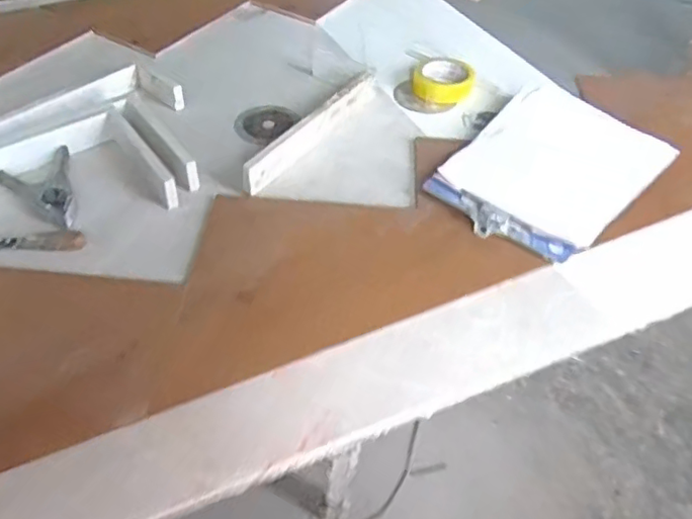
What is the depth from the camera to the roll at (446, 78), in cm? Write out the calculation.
Edge pixels: (410, 81), (475, 81)
Real span parallel to the image plane ~ 11.0 cm
Span in pixels = 475 - 410 = 65 px
Focal length ~ 610 px
Depth = focal length * real span / span in pixels = 610 * 11.0 / 65 = 103.2 cm
